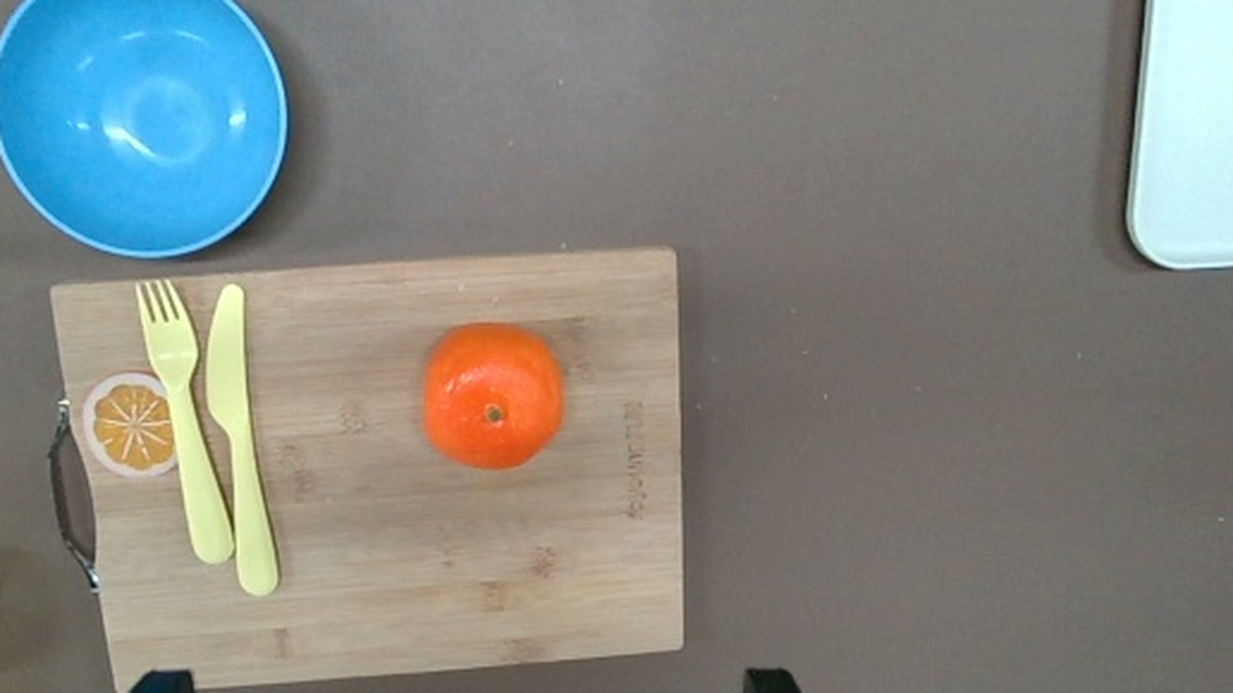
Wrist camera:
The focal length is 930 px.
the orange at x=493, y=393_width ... 0.070 metres.
